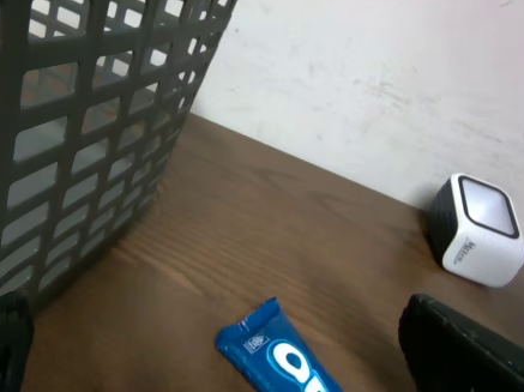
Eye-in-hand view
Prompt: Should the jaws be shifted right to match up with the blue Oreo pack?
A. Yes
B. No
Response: A

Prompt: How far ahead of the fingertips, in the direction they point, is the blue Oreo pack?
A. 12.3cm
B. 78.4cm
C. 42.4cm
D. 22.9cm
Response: A

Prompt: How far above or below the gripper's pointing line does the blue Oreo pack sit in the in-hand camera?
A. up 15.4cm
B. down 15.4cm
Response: B

